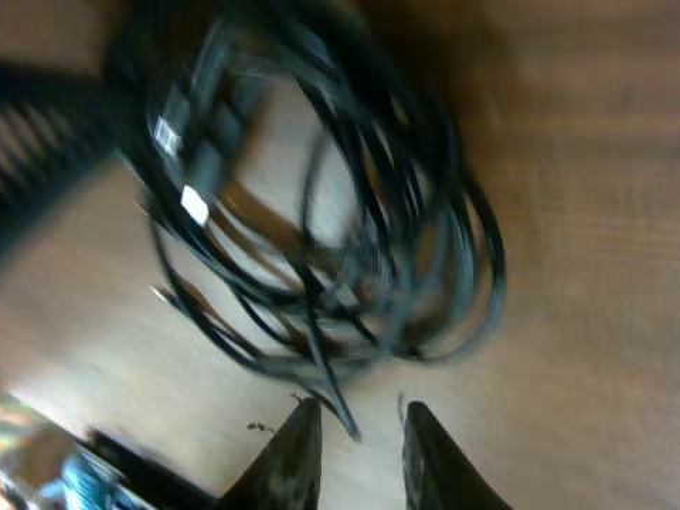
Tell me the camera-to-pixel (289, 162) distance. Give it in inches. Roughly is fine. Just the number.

6

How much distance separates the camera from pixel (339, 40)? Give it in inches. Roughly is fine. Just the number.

4

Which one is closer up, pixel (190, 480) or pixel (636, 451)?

pixel (636, 451)

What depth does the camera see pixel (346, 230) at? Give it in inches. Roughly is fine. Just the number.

6

